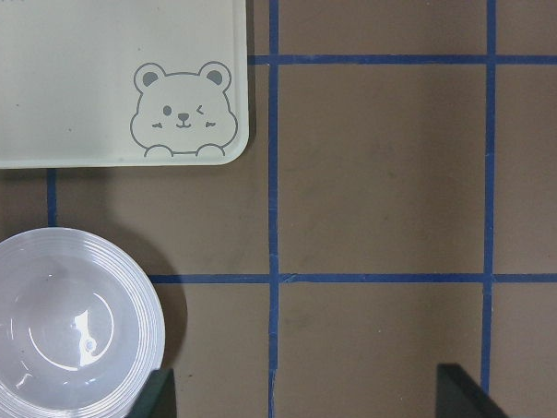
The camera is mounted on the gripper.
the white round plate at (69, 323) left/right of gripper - Left
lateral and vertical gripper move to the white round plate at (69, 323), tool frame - Left 0.237m; down 0.084m
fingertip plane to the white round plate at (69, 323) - 0.308m
